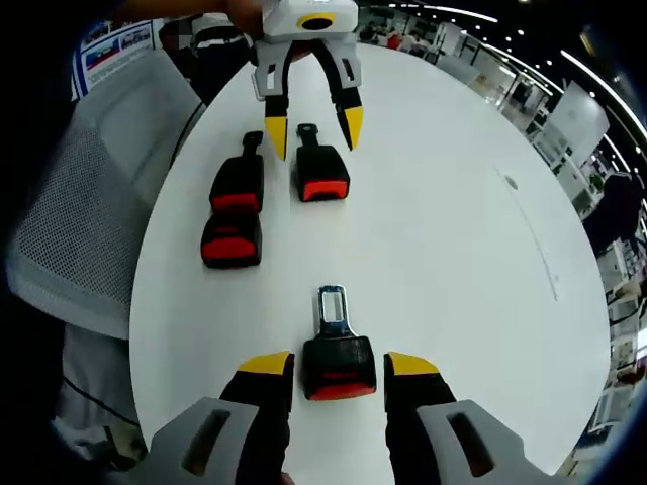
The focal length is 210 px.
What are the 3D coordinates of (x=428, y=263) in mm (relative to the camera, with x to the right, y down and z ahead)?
(102, 12, 207)

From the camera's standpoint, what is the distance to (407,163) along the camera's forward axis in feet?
0.912

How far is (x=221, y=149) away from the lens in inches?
9.89

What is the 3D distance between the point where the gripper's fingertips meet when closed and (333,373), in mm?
22

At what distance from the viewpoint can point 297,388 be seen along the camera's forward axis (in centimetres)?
14.3

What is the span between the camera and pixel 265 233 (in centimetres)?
19.9

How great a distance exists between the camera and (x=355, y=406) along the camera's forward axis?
14.0 cm

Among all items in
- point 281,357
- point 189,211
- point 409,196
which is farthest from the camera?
point 409,196

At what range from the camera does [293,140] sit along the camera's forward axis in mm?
270

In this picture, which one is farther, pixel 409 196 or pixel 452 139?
pixel 452 139

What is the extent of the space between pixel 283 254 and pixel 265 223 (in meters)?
0.038

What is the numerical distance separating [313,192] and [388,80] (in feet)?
1.874

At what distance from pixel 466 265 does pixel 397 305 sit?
0.348 feet

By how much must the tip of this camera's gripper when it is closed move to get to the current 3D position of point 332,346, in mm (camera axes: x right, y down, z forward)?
(-3, 6, 17)

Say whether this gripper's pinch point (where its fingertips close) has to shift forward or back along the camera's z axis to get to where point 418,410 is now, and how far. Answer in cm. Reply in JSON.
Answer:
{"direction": "back", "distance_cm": 7.0}

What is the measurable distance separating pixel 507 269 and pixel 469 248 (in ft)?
0.260

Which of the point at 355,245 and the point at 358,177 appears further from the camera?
the point at 358,177

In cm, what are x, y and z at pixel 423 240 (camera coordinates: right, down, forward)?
(10.1, -1.2, 21.8)

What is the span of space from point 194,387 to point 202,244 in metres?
0.125

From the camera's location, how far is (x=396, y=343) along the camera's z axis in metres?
0.168

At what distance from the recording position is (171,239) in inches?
7.20

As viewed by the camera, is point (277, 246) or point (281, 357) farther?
point (277, 246)

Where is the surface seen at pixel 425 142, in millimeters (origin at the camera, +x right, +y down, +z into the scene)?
(166, -190, 316)

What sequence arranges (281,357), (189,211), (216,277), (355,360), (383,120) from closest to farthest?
(281,357) → (355,360) → (216,277) → (189,211) → (383,120)

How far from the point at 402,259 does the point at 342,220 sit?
0.072 metres

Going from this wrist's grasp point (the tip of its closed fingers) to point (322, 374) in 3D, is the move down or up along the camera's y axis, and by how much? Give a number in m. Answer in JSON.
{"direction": "down", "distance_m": 0.022}

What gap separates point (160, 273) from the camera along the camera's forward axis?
16.6 cm
